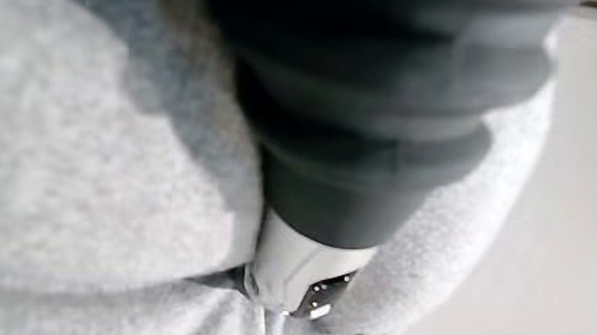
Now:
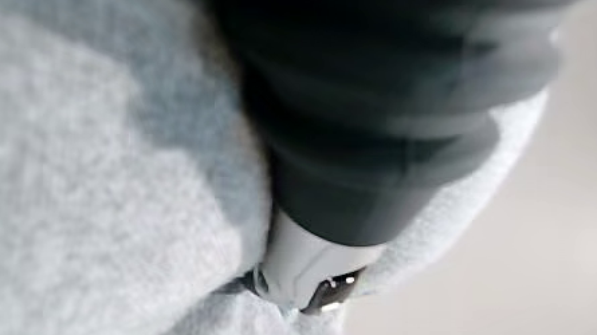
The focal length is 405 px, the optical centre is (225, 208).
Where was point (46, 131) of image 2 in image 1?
moved
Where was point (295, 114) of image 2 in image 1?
on the gripper
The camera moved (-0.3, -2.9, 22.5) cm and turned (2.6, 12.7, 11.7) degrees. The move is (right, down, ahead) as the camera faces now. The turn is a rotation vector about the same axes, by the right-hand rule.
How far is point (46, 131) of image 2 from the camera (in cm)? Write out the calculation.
Same point in image 1: it moved, so can't triangulate
Depth ≈ 5.4 cm
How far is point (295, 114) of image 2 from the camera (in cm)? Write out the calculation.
Same point in image 1: it moves with the camera, so can't triangulate
Depth ≈ 6.5 cm
